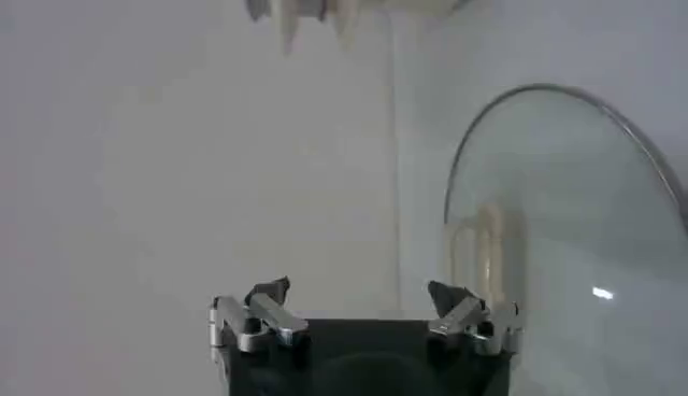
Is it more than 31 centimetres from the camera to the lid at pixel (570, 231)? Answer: nope
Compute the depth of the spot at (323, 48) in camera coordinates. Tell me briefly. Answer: 61.9 centimetres, roughly.
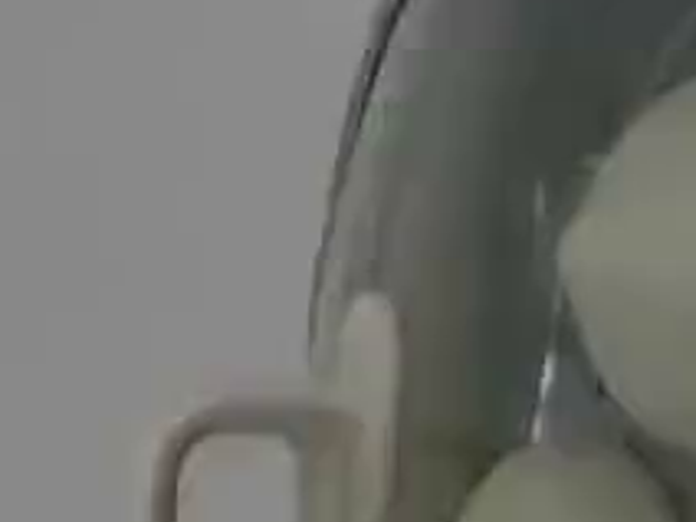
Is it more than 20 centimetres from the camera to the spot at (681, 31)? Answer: yep
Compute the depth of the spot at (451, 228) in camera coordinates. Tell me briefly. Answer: 31.1 centimetres, roughly.
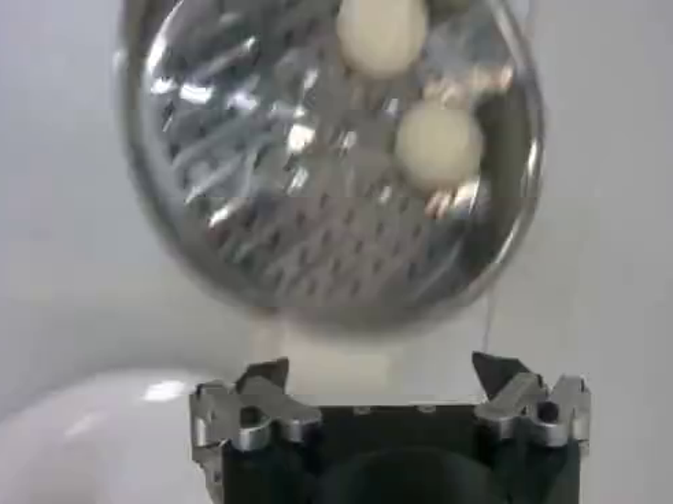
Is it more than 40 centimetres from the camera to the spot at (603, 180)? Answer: yep
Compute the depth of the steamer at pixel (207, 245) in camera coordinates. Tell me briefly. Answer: 31.1 centimetres, roughly.
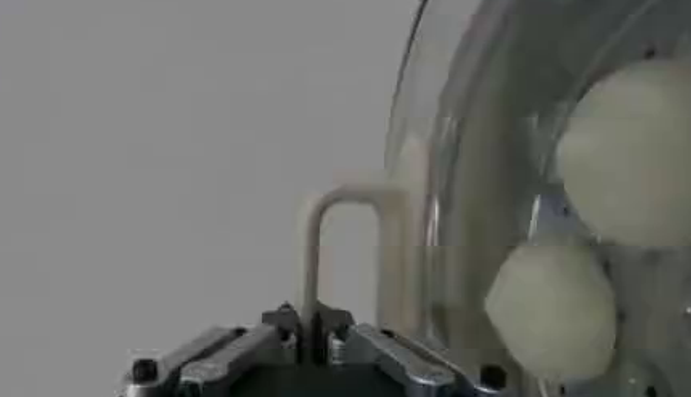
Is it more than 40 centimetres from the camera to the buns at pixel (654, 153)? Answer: nope
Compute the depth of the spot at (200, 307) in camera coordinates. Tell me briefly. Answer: 48.2 centimetres, roughly.
